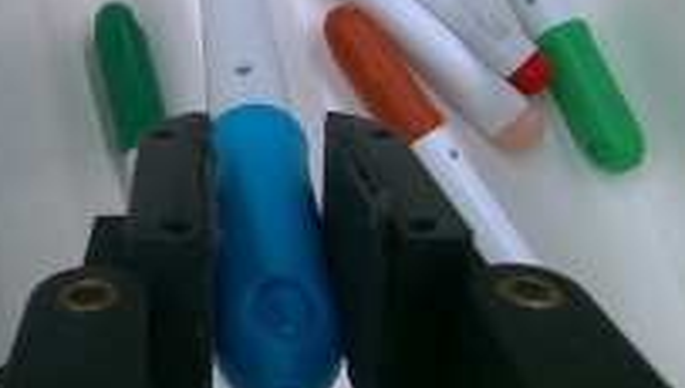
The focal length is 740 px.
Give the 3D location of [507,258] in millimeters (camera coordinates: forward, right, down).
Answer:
(219, 44, 17)

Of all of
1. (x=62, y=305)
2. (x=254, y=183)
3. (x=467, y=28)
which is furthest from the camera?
(x=467, y=28)

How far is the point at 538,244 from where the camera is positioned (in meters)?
0.231

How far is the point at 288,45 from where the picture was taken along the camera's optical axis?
23.0 centimetres

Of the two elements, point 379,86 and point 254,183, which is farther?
point 379,86

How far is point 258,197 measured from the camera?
100 millimetres

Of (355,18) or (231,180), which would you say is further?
(355,18)

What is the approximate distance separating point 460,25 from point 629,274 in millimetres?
88

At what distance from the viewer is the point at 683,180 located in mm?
234

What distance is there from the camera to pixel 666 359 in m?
0.232

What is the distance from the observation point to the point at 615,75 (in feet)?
0.789

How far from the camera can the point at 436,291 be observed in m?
0.078

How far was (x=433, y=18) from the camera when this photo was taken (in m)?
0.225

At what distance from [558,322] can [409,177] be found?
0.95 inches

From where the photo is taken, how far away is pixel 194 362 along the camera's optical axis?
76 mm

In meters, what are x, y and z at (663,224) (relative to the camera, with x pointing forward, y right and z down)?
(0.238, 0.092, 0.008)

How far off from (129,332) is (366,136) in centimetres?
4.5

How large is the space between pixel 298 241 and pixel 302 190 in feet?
0.043

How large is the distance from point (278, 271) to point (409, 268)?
0.067 ft

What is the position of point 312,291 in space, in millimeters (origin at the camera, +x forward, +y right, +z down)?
(91, -4, 12)

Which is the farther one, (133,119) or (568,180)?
(568,180)

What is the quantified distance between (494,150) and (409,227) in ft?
0.533

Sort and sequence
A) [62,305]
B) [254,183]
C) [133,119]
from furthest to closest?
[133,119] > [254,183] > [62,305]
